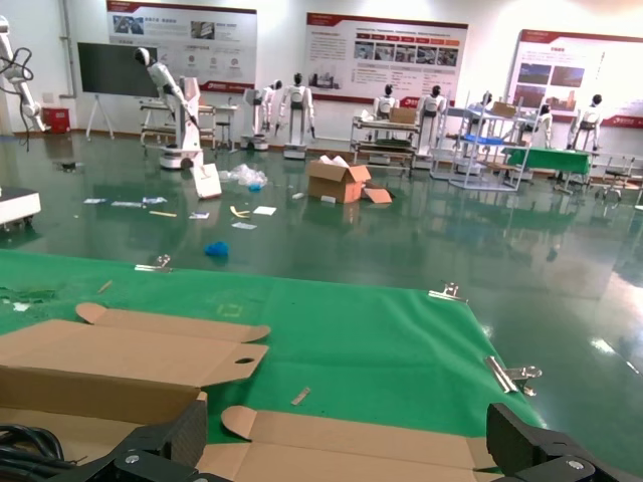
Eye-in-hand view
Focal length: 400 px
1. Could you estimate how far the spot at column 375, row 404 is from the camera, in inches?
19.1 inches
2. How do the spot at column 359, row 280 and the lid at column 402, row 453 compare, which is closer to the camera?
the lid at column 402, row 453
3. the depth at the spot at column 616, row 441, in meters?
1.452 meters
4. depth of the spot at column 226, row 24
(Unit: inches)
238.0 inches
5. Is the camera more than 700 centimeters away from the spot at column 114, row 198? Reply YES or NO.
NO
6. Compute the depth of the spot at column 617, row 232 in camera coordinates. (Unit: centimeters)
422.5 centimeters
